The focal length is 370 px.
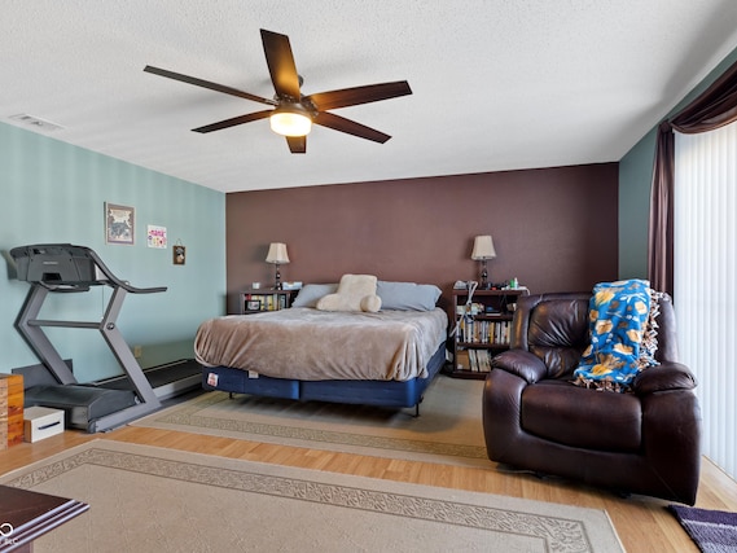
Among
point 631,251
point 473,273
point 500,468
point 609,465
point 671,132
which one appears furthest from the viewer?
point 473,273

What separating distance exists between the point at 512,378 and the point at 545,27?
6.01 ft

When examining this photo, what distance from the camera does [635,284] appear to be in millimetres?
2285

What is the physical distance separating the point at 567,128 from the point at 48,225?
459 centimetres

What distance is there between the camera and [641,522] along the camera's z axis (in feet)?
5.33

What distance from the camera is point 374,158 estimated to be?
3.87 meters

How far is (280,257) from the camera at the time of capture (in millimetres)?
4900

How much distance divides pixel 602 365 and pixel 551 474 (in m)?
0.68

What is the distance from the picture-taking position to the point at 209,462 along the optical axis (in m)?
2.24

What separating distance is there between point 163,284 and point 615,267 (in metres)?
5.18

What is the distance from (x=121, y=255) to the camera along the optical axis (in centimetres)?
403

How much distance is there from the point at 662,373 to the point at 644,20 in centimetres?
172

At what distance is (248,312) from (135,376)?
1.96 m

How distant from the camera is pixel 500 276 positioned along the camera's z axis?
4.38 metres

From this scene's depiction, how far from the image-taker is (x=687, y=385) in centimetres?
171

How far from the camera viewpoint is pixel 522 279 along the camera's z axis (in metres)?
4.30

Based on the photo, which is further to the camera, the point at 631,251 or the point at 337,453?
the point at 631,251

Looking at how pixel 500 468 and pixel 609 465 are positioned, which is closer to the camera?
pixel 609 465

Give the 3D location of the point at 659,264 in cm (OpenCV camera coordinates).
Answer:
(211, -8, 260)

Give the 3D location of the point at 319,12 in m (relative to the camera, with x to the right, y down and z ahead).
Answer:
(-0.23, -1.23, 1.75)

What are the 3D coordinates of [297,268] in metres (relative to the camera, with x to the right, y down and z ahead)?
(-0.97, -0.10, 5.15)

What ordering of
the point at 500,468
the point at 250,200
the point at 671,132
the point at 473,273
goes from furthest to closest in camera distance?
the point at 250,200
the point at 473,273
the point at 671,132
the point at 500,468

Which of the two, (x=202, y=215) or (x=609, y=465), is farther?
(x=202, y=215)
